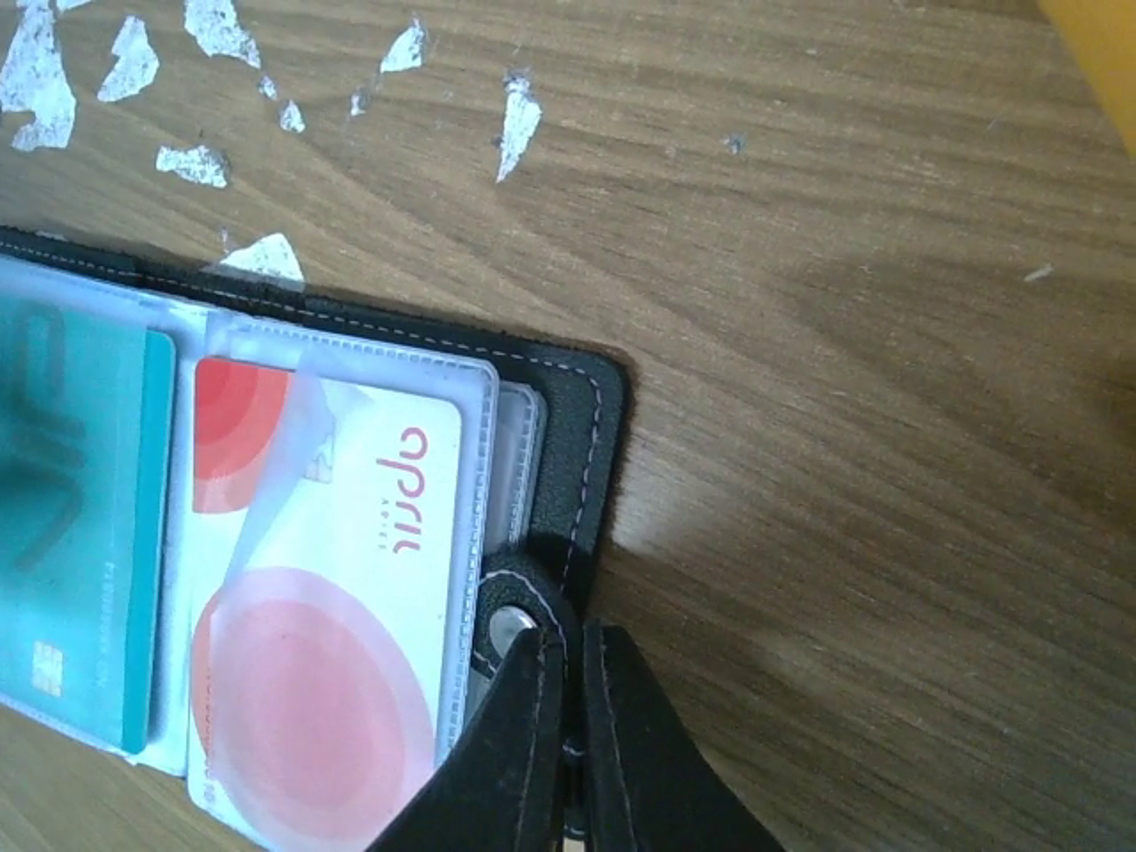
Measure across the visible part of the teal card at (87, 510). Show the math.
Real size: about 8.3 cm
Edge pixels: (87, 315), (87, 733)
Size in pixels = 733 - 315 = 418 px
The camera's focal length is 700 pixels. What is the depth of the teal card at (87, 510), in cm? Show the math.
Distance = focal length * real size / size in pixels = 700 * 8.3 / 418 = 13.9 cm
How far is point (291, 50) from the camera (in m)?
0.118
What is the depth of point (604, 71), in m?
0.096
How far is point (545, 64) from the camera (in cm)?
10.0
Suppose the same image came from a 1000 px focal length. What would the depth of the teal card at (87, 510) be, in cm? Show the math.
Distance = focal length * real size / size in pixels = 1000 * 8.3 / 418 = 19.9 cm
